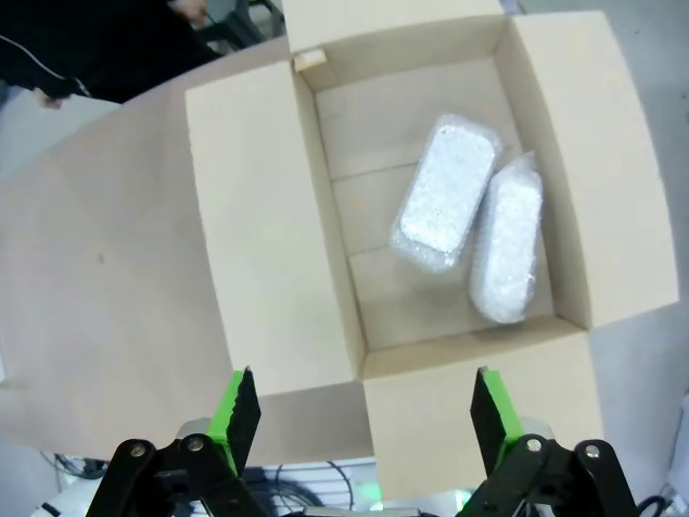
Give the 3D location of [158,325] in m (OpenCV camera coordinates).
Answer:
(-0.277, 0.099, 0.539)

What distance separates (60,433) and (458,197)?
84.5 cm

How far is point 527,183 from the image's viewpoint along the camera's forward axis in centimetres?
37.3

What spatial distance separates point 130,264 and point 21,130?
2.11 metres

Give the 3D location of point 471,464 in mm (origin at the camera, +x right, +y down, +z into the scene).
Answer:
(128, 206, 345)

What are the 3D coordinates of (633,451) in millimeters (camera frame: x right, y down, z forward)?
(1284, 847, 1255)

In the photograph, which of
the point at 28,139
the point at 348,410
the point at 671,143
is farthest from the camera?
the point at 28,139

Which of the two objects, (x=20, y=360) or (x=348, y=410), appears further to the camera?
(x=20, y=360)

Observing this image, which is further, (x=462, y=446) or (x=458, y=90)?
(x=458, y=90)

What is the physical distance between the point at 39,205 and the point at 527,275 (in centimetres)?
79.5

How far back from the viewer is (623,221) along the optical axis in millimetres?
335

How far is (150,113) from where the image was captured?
530 mm

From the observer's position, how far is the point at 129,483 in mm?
75

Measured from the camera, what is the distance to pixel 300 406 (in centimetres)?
50.9

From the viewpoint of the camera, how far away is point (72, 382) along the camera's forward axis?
1.907 feet

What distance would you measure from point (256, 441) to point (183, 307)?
0.726ft

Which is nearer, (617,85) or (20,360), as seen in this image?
(617,85)

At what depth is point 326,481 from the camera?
2.169 ft

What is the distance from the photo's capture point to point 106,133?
54.6cm

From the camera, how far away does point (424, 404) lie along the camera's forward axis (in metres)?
0.37

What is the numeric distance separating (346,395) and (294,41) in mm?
435

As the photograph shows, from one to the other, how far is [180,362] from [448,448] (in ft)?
1.29

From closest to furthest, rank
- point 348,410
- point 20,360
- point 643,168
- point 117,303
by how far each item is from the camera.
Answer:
point 643,168 < point 348,410 < point 117,303 < point 20,360
